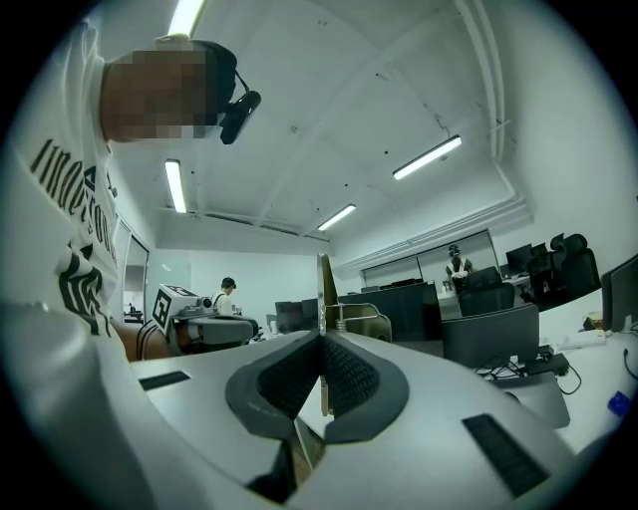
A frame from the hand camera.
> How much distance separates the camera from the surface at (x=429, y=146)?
around 208.5 cm
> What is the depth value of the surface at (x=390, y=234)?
around 384.1 cm
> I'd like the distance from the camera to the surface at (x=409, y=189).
around 329.3 cm
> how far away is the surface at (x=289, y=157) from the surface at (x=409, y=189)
around 293.9 cm
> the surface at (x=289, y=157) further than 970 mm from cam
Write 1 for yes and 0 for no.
1
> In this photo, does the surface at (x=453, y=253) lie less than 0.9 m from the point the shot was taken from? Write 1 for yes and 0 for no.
0
